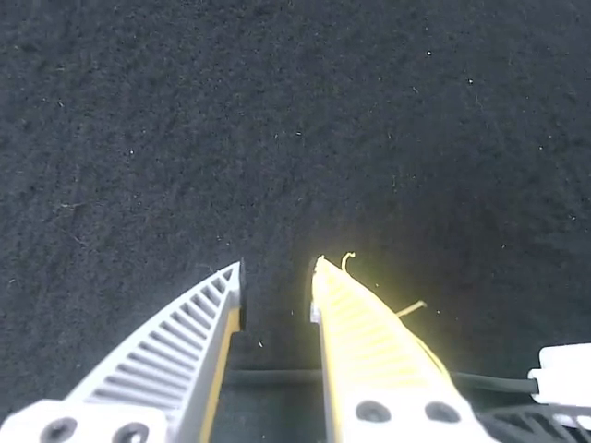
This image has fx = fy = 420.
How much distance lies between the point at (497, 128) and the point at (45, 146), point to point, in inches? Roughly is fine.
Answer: ~8 in
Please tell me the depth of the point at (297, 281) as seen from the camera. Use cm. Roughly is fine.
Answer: Somewhere near 17 cm.
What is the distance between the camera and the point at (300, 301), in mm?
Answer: Approximately 164 mm.
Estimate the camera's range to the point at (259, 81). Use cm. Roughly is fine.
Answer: Roughly 20 cm from the viewpoint.
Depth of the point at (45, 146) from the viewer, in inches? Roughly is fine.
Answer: Roughly 7 in from the viewpoint.
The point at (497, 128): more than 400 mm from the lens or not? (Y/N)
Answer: N
